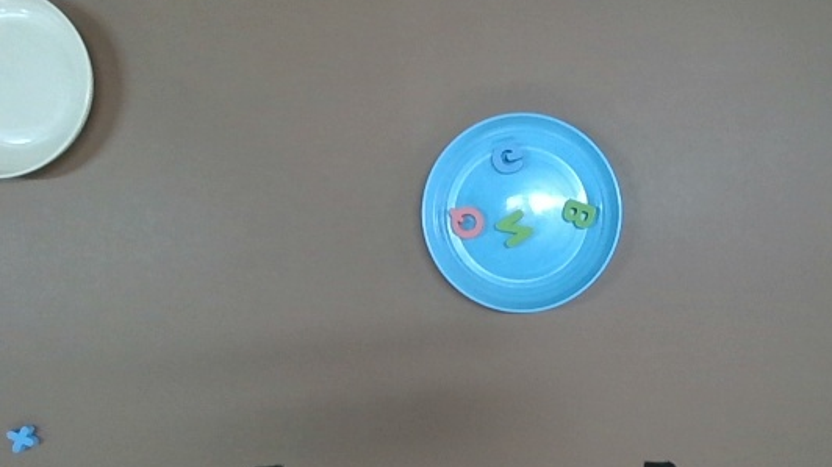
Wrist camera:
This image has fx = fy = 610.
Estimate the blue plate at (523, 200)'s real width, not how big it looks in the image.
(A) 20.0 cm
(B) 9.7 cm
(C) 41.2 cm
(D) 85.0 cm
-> A
